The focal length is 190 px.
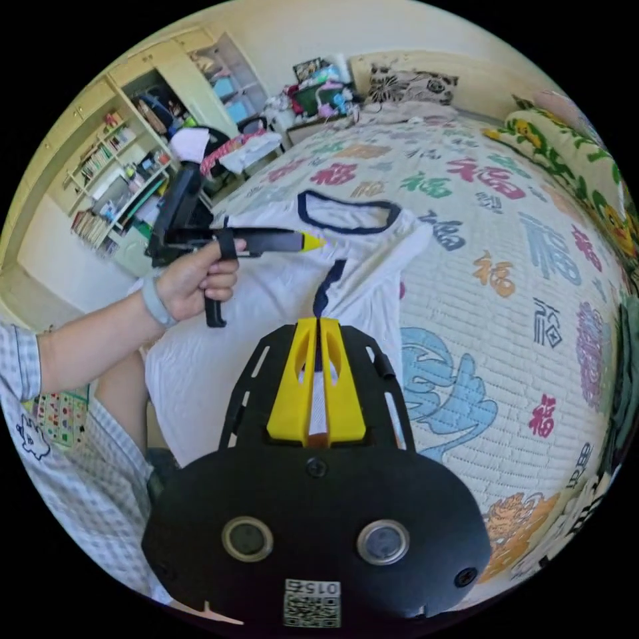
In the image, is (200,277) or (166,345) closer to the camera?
(200,277)

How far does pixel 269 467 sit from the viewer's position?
44mm

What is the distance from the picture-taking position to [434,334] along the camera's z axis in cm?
17.3

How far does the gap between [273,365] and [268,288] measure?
216 millimetres

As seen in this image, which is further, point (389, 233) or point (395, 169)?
point (395, 169)

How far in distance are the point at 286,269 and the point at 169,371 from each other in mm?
295

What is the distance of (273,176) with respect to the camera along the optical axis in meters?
0.527

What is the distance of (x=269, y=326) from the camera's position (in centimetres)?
24.6

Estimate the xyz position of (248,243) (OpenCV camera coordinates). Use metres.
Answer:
(-0.079, -0.089, 0.185)

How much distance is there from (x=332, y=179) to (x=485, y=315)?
435 millimetres

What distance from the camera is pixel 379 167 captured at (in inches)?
13.56

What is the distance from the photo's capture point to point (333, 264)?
0.835 feet

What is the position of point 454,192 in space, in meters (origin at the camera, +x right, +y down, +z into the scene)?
(0.246, -0.244, 0.241)

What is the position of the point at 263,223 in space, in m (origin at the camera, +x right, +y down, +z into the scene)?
(-0.128, -0.227, 0.375)

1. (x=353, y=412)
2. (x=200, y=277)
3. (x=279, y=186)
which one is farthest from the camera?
(x=279, y=186)

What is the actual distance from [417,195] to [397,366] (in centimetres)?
30.1

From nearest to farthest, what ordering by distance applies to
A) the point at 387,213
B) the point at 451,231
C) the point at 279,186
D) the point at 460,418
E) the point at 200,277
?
the point at 460,418, the point at 200,277, the point at 451,231, the point at 387,213, the point at 279,186

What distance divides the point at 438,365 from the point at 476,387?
47 millimetres

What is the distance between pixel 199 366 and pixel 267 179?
644 mm

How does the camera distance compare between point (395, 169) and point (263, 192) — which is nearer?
point (395, 169)

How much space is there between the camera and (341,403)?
6.8 centimetres

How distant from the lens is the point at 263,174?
2.008ft

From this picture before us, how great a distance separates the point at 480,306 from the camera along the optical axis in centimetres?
16.5
